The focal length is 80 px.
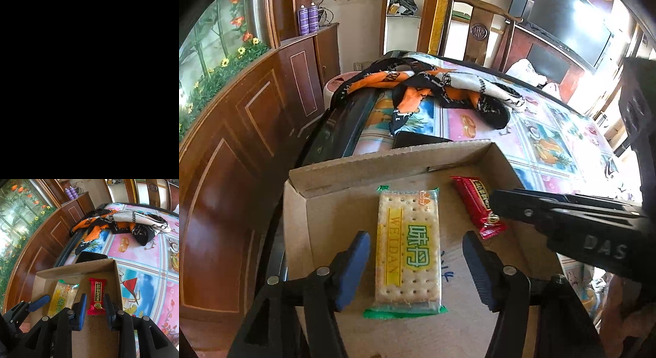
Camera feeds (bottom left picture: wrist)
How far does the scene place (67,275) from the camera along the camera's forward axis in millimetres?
192

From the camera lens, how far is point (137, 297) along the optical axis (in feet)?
0.432

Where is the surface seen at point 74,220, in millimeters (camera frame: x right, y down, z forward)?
(-234, -719, 1115)

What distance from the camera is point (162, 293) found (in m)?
0.112

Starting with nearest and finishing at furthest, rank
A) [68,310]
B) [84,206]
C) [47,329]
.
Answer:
[47,329] < [68,310] < [84,206]

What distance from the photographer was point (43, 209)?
0.727m

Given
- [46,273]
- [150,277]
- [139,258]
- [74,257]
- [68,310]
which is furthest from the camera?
[74,257]

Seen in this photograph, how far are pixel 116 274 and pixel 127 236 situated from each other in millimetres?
140

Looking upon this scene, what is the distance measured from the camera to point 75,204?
2.988ft

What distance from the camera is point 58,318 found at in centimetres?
6.8

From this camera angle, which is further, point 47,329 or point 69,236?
point 69,236

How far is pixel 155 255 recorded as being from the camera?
0.493 ft

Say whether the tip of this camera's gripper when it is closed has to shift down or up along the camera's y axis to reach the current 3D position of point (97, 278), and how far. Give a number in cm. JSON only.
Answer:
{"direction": "up", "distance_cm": 2.5}

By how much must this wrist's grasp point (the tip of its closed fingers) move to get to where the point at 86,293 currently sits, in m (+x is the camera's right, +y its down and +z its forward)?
(-0.014, 0.005, 0.035)

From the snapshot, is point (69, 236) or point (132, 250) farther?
point (69, 236)

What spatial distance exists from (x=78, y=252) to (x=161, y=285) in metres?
0.211

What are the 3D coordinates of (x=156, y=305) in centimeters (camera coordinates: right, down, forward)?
(12.3, 6.7, 10.7)

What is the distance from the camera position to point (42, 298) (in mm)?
149

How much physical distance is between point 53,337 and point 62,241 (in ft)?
3.684

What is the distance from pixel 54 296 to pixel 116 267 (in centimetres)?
13.5

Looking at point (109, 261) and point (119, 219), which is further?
point (119, 219)

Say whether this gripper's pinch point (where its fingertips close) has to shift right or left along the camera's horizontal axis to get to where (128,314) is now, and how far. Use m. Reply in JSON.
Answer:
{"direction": "right", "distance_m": 0.030}

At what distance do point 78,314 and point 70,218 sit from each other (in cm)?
127.2

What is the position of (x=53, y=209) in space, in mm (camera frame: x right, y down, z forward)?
(-467, -756, 819)

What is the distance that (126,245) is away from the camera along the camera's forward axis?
192 mm

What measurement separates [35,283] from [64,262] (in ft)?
0.342

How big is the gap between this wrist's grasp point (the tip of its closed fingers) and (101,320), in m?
0.049
